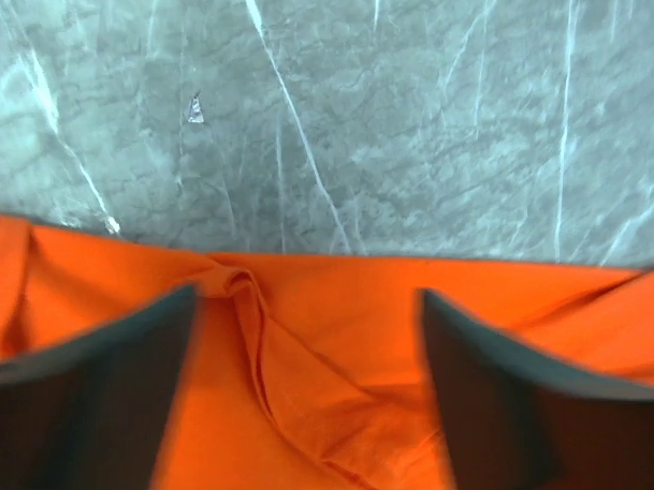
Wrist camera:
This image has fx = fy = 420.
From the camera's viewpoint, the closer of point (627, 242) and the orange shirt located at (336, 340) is the orange shirt located at (336, 340).
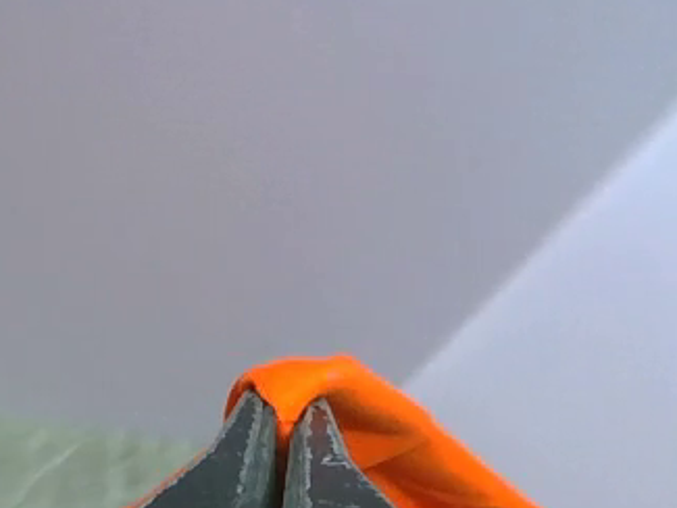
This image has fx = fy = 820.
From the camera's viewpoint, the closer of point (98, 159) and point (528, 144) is point (98, 159).
